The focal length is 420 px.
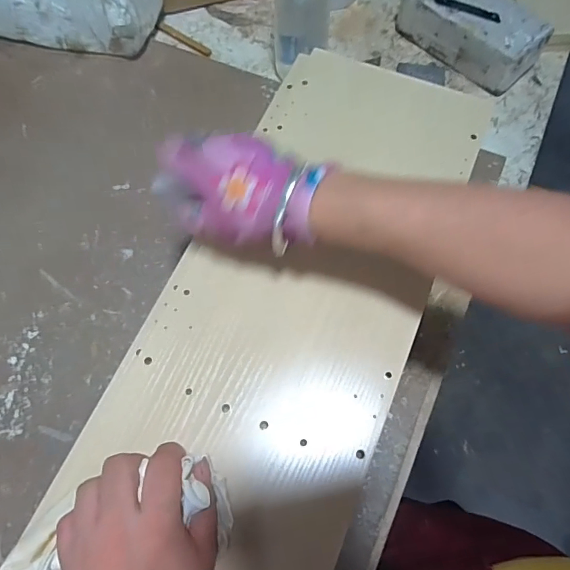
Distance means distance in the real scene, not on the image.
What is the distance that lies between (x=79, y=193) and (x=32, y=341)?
0.206 meters

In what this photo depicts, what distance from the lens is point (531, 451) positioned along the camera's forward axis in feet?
4.001

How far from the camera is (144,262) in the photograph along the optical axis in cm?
52.9

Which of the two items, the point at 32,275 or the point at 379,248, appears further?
the point at 32,275

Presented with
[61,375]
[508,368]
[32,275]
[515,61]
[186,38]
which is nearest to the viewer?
[61,375]

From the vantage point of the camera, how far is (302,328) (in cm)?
34.2

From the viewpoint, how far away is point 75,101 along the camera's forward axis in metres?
0.650

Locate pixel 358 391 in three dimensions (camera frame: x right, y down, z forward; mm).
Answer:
(57, 83, 319)

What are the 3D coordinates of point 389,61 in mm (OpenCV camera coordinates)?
(168, -353, 703)

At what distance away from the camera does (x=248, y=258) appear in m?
0.368

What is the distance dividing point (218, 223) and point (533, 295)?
0.211 metres

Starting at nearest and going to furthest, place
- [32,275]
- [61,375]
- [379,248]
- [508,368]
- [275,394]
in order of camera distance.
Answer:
1. [379,248]
2. [275,394]
3. [61,375]
4. [32,275]
5. [508,368]

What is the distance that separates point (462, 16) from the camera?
0.638m

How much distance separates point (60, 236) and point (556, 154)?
1.956m

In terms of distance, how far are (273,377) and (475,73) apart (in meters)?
0.586

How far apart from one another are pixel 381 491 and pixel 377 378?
16.6cm

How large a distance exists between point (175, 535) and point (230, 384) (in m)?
0.112

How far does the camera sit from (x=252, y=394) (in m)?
0.321

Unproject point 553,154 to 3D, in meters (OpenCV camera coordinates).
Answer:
(1.130, -0.540, 1.795)

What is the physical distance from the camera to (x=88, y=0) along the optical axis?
60.8 centimetres

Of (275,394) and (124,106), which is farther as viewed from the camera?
(124,106)

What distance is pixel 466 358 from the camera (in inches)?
54.07

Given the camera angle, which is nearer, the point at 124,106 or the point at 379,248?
the point at 379,248
